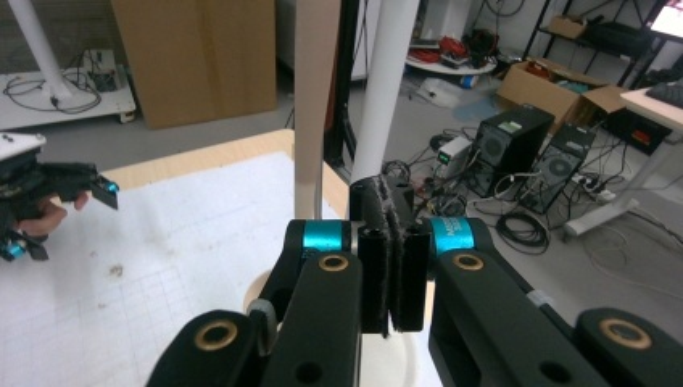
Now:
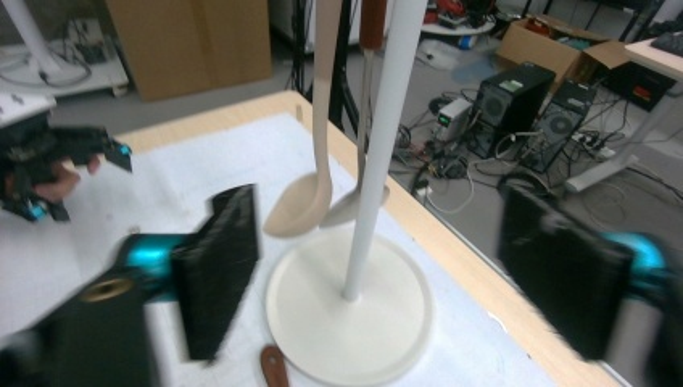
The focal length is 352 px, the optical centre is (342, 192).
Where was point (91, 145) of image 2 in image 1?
[79, 182]
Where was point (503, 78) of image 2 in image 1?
[502, 119]
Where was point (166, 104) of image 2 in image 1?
[171, 132]
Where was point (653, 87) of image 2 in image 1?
[652, 132]
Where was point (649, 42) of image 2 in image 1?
[645, 91]
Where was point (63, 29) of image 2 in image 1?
[79, 58]
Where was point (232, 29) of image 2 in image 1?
[240, 63]
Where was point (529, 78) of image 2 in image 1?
[528, 120]
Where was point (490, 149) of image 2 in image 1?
[489, 188]
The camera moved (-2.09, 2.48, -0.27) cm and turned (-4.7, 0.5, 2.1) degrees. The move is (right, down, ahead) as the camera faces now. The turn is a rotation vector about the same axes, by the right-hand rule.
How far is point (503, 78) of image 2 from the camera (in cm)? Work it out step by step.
Match in image 1: (502, 119)
Lens distortion: small
Corrected for the turn = (502, 119) rotated by (4.7, -0.5, -2.1) degrees = (498, 83)
Shift in x = 498 - 503 = -5 px, too small to triangulate
Depth ≈ 155.6 cm
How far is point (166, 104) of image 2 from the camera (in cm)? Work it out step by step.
Match in image 1: (171, 132)
Lens distortion: small
Corrected for the turn = (171, 132) rotated by (4.7, -0.5, -2.1) degrees = (162, 108)
Shift in x = 162 - 166 = -4 px, too small to triangulate
Depth ≈ 182.5 cm
